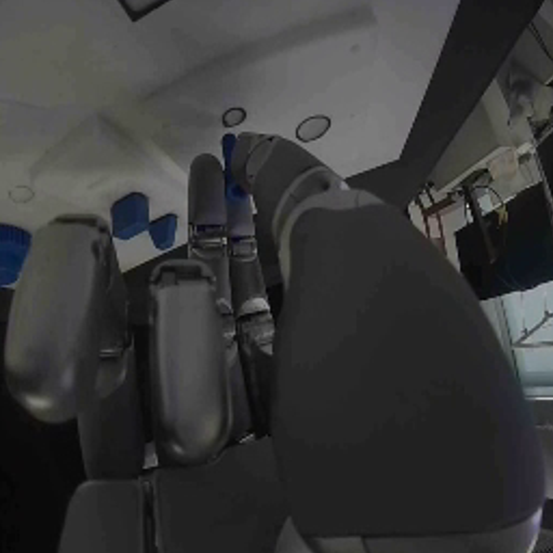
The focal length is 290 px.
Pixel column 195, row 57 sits 10.1 centimetres from the camera.
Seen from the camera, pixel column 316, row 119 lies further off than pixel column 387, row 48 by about 3.2 centimetres.
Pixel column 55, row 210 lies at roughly 15.0 centimetres from the camera.
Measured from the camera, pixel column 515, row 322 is 267.6 centimetres away.
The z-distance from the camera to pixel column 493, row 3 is 10.0 centimetres.
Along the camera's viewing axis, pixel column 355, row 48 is 11.4 centimetres out.
